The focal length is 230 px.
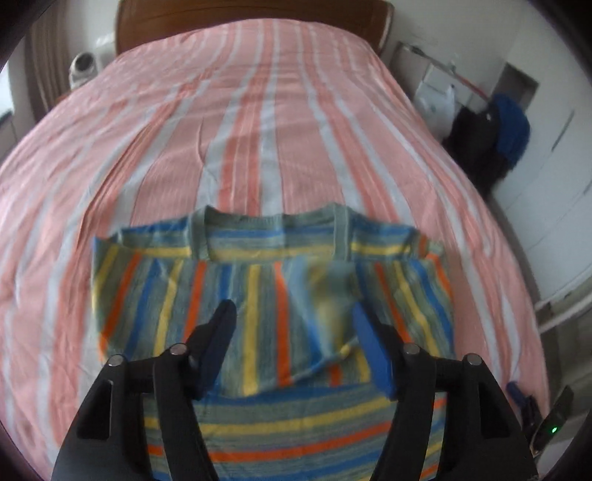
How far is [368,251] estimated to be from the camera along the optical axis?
9.60 inches

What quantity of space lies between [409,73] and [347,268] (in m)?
1.515

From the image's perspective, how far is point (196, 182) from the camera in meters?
0.261

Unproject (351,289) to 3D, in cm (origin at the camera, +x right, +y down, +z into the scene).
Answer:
(5.7, 4.4, 21.7)

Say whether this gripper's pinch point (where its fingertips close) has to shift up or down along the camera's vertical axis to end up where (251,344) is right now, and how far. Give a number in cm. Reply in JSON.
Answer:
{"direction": "down", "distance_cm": 4.8}

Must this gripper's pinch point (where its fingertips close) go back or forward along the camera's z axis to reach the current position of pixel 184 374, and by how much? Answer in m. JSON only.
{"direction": "back", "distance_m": 0.068}

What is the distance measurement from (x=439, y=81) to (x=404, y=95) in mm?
407

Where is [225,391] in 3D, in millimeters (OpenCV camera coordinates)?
(-54, 116, 147)

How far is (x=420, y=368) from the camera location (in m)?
0.062

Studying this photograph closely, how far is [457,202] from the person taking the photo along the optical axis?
32.9 cm

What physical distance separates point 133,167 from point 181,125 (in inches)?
5.11

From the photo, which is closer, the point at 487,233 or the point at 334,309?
the point at 334,309

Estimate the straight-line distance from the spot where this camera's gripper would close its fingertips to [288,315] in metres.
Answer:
0.069

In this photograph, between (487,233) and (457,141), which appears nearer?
(487,233)

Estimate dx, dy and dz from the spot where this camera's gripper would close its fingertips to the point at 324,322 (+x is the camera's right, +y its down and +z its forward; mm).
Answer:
(28, 35, 63)

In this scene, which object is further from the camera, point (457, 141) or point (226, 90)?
point (457, 141)

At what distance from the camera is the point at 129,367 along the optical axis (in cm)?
5.9

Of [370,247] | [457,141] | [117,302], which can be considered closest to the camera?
[117,302]

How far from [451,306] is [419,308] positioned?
0.044 meters

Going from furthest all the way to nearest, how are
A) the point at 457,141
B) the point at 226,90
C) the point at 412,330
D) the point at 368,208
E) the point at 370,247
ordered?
the point at 457,141 > the point at 226,90 > the point at 368,208 > the point at 370,247 > the point at 412,330

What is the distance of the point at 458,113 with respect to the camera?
1.016m

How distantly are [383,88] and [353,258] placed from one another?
35.76 inches

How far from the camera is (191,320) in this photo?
0.573ft

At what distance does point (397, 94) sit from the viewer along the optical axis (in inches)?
30.74

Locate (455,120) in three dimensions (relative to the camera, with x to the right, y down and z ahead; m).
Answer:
(1.101, -0.849, 1.088)

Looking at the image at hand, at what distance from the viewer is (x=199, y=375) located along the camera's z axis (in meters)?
0.063

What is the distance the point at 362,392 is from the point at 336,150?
350mm
